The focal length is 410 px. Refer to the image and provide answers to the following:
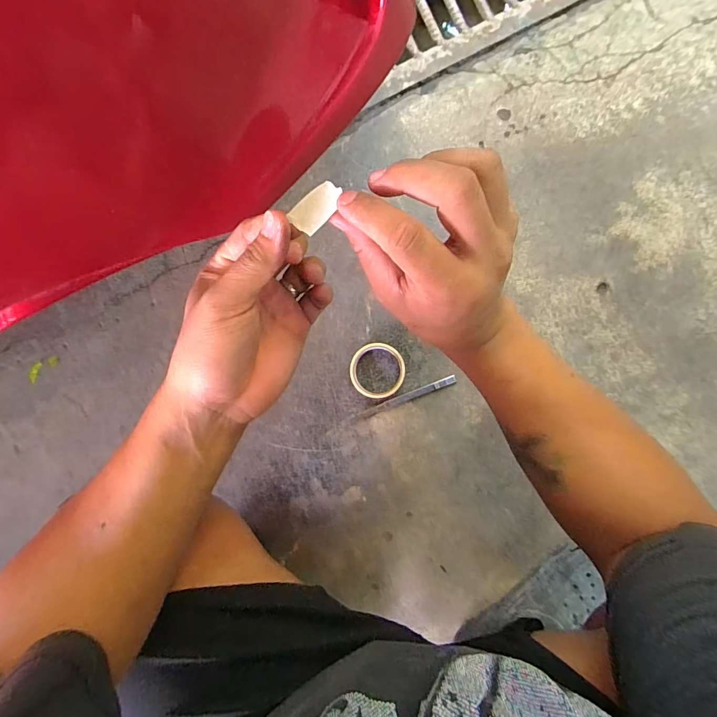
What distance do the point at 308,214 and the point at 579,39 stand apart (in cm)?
79.6

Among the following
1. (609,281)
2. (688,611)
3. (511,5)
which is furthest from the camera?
(511,5)

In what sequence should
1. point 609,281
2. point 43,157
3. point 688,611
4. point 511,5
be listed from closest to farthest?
point 688,611
point 43,157
point 609,281
point 511,5

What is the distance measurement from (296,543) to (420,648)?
388 mm

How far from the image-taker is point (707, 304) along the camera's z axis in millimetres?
632

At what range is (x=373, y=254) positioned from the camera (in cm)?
24.6

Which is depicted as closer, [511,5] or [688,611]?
[688,611]

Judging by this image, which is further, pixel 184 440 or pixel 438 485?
pixel 438 485

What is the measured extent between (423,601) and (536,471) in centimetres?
46.2

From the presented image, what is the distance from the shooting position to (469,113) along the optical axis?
2.370ft

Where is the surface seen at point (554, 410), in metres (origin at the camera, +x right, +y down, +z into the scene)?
(0.142, 0.038, 0.292)

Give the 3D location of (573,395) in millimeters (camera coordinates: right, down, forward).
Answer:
(156, 26, 294)

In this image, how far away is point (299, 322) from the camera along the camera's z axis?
30.6cm

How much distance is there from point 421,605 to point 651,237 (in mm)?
701

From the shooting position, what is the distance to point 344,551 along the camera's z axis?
0.688 metres

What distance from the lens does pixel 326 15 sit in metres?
0.260

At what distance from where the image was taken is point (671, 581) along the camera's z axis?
0.248 meters

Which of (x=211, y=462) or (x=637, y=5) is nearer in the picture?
(x=211, y=462)

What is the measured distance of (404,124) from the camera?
2.431ft

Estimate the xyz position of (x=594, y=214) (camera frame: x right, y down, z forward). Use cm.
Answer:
(38.6, -23.6, 66.5)

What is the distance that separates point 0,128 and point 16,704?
1.040 ft

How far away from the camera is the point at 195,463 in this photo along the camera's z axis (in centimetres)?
26.8

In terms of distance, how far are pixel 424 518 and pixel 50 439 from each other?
0.708 metres
